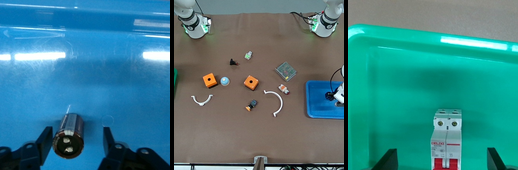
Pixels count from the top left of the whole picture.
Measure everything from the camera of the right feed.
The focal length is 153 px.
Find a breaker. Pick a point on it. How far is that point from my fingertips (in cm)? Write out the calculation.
Where the fingertips would meet: at (442, 150), depth: about 16.4 cm
Breaker: at (446, 142), depth: about 17.2 cm
Forward = object depth - fingertip depth = 17.2 - 16.4 = 0.8 cm
Right of the fingertips: about 0.5 cm
Down from the fingertips: about -0.7 cm
Distance = sqrt(forward^2 + right^2 + down^2) = sqrt(0.8^2 + 0.5^2 + (-0.7)^2) = 1.2 cm
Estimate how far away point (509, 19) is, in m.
0.197
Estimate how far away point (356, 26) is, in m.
0.182
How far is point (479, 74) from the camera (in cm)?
21.5
